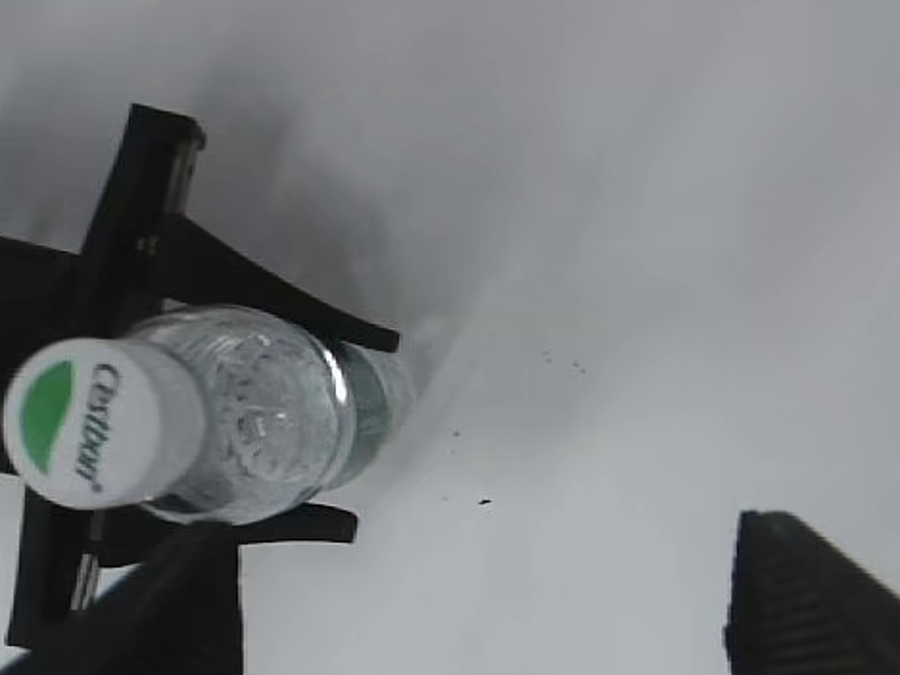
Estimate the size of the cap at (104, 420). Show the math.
Physical span ≈ 3.0 cm
Edges: (104, 340), (104, 509)
Span in pixels = 509 − 340 = 169 px
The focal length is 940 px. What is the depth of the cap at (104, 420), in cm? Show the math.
Distance from the camera = focal length × physical span ÷ span in pixels = 940 × 3.0 ÷ 169 = 16.7 cm
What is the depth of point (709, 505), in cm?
33.1
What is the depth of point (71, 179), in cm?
35.0
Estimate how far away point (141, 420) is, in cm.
16.9
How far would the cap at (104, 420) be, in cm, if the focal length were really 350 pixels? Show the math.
Distance from the camera = focal length × physical span ÷ span in pixels = 350 × 3.0 ÷ 169 = 6.2 cm
